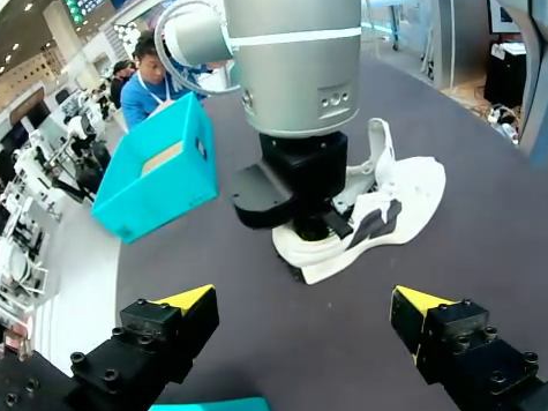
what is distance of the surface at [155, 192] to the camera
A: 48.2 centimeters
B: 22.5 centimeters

A

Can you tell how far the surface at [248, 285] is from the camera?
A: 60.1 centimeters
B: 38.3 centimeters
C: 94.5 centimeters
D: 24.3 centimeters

B

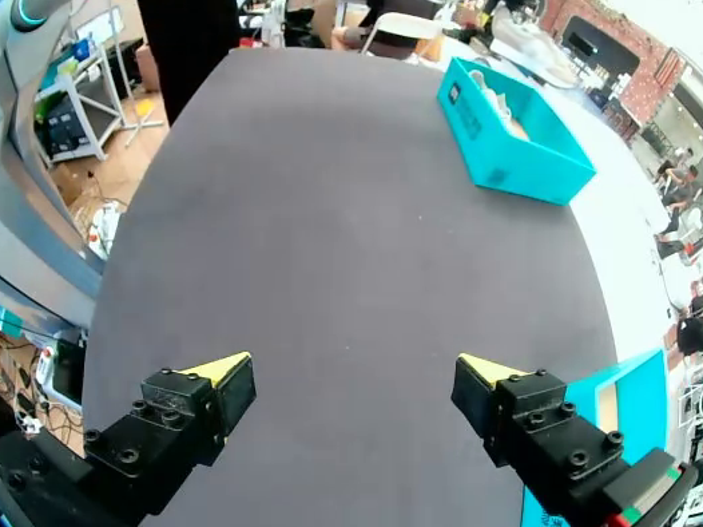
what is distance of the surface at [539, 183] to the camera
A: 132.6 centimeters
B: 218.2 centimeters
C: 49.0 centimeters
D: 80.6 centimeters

C

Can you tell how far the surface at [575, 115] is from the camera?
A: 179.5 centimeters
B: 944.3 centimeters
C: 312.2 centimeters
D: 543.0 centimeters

C

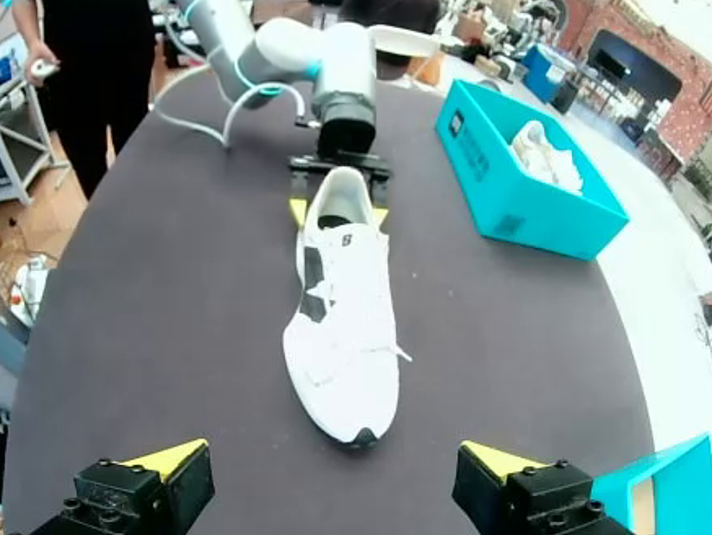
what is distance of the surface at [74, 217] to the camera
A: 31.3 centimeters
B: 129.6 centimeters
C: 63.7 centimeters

B

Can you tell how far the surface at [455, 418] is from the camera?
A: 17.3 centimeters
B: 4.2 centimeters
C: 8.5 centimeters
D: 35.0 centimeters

D

